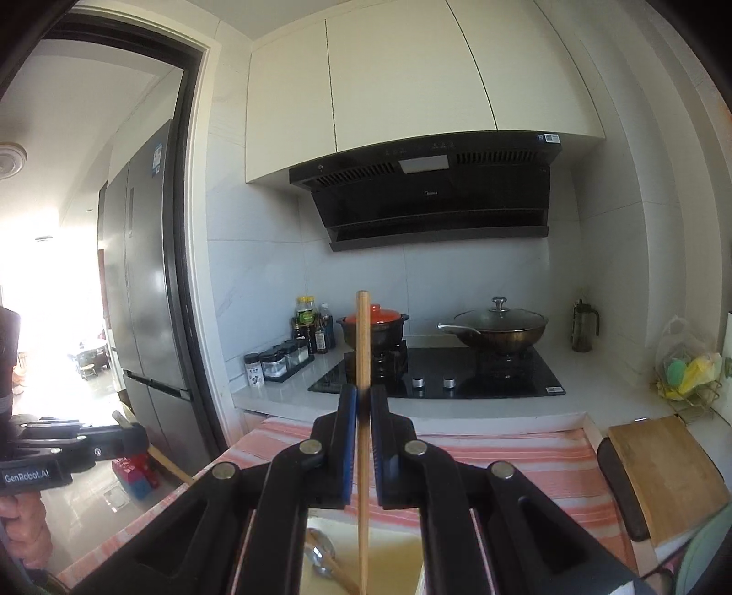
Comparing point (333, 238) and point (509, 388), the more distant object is point (333, 238).
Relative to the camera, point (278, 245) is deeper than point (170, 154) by 47 centimetres.
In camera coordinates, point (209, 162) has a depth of 72 centimetres.
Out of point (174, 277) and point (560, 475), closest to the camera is point (560, 475).
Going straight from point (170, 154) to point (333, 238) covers 74 centimetres.
